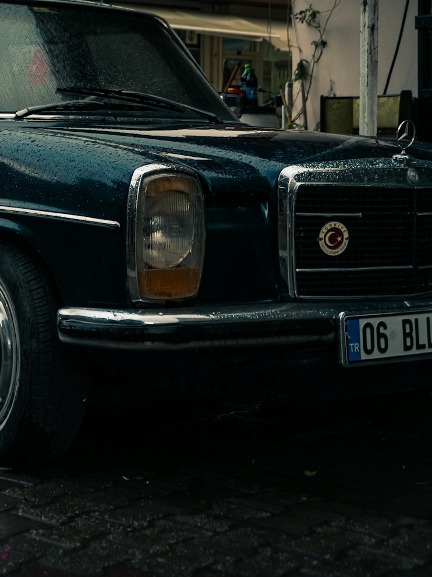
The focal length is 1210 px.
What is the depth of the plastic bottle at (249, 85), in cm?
1085.2
